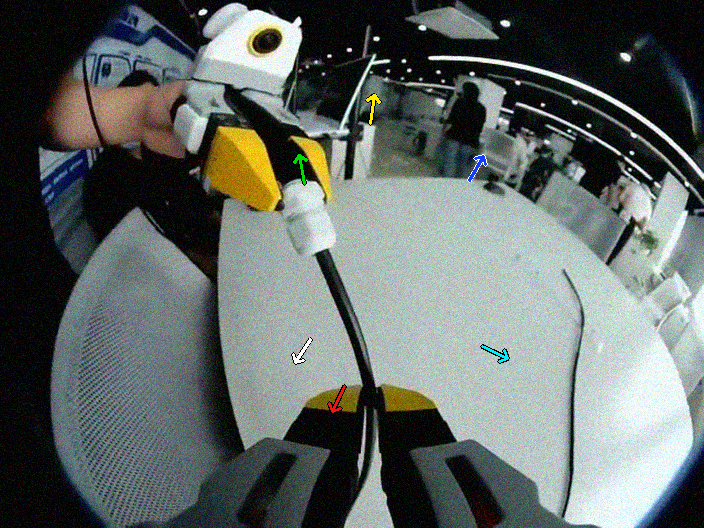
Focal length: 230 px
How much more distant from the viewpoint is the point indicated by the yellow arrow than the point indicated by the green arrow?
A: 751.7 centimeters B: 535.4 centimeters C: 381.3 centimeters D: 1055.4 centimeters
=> C
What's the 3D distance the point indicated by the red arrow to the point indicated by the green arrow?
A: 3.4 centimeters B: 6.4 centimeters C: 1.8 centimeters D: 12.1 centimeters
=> D
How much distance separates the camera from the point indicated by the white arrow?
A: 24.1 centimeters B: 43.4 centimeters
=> A
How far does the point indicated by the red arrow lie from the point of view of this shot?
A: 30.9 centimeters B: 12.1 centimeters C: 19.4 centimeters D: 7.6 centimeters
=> D
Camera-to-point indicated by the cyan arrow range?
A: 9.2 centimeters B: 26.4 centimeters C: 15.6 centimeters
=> B
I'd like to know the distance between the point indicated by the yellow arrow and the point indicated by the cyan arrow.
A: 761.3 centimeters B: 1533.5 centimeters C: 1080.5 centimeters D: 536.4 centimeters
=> D
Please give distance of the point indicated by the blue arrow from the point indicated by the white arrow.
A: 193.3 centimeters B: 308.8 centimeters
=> B
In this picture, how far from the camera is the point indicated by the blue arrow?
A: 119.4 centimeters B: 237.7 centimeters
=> B
